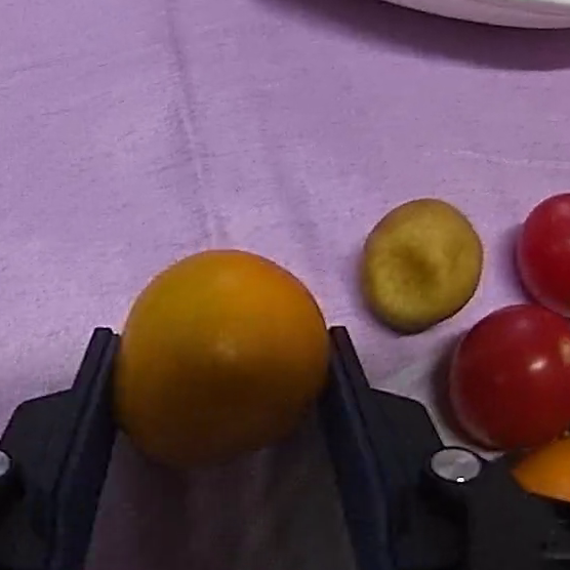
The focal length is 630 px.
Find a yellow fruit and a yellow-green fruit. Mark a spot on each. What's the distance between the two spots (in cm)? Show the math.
Yellow fruit: at (224, 348), depth ≈ 9.7 cm
Yellow-green fruit: at (422, 254), depth ≈ 12.0 cm
Offset across the image ≈ 4.1 cm
Depth offset = 12.0 - 9.7 = 2.3 cm
Distance = sqrt(offset across the image^2 + depth offset^2) = sqrt(4.1^2 + 2.3^2) = 4.7 cm
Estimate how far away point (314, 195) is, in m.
0.15
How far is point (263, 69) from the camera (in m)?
0.18
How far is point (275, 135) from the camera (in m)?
0.16
